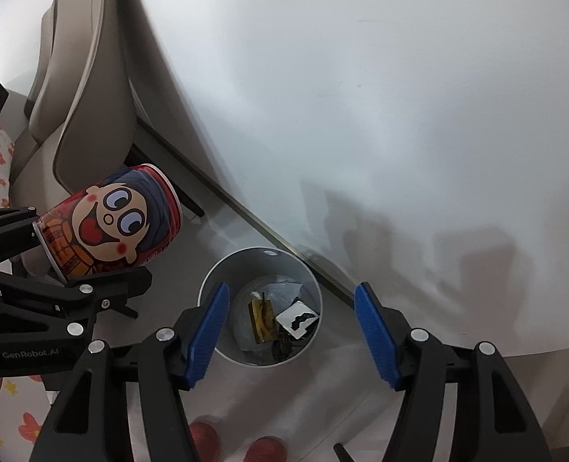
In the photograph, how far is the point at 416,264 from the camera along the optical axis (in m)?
0.282

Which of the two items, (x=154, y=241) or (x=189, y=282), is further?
(x=189, y=282)

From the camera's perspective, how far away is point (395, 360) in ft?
0.223

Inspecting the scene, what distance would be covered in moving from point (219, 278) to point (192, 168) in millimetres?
476

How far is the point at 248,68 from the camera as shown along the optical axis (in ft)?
0.766

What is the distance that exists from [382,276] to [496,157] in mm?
294

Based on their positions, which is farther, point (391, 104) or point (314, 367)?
point (314, 367)

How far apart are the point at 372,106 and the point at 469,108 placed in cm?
7.9

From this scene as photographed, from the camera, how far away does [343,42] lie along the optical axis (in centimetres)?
13.9

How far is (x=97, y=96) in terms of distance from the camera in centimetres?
28.0

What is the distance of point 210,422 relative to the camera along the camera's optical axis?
516 mm

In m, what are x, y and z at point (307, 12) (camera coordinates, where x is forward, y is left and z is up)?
(0.134, -0.016, 0.168)

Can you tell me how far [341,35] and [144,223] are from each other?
0.179 metres

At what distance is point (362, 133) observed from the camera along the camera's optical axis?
0.199 meters

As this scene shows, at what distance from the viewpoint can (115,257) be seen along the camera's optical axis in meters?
0.098

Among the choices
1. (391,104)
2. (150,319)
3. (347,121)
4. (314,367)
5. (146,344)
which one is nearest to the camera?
(146,344)

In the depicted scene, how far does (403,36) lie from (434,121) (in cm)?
6.5

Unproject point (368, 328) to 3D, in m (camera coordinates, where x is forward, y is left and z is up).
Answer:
(0.099, -0.037, -0.043)

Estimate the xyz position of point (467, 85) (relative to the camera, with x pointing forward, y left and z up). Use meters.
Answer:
(0.100, -0.111, 0.089)

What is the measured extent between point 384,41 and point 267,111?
180 millimetres

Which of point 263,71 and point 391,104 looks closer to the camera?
point 391,104

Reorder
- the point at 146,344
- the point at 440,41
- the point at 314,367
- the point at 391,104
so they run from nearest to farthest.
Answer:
the point at 146,344 < the point at 440,41 < the point at 391,104 < the point at 314,367

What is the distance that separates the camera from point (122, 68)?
311 millimetres
